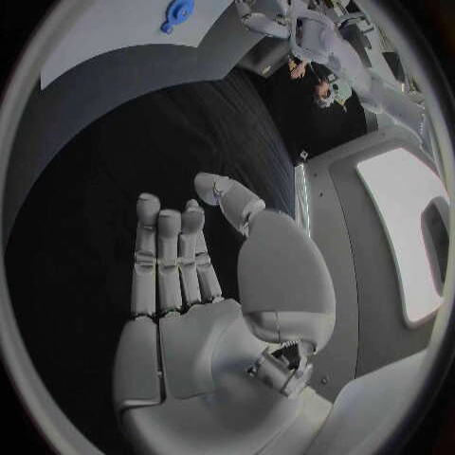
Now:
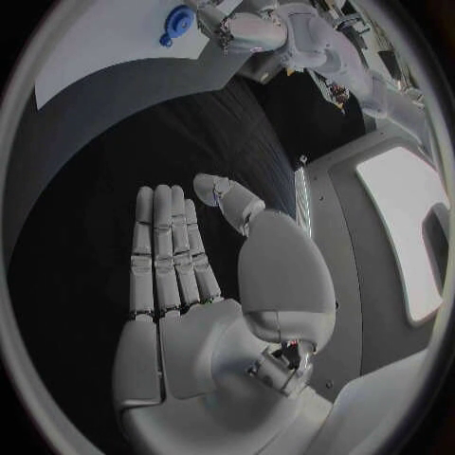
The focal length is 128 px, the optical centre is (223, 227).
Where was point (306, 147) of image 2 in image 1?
[307, 143]
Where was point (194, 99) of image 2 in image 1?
[195, 89]
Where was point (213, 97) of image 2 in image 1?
[213, 87]
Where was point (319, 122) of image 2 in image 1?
[321, 119]
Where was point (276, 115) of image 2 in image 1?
[277, 109]
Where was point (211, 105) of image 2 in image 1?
[212, 96]
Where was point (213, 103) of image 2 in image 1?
[214, 95]
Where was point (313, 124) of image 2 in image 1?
[314, 121]
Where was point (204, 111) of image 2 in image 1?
[204, 102]
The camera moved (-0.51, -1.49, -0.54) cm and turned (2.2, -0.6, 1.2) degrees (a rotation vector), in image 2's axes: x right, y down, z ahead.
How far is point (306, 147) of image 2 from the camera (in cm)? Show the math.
In image 1: (307, 143)
Lens distortion: too large to triangulate
Depth ≈ 258.4 cm
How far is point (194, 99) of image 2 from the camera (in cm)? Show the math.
In image 1: (195, 89)
Lens distortion: too large to triangulate
Depth ≈ 86.6 cm
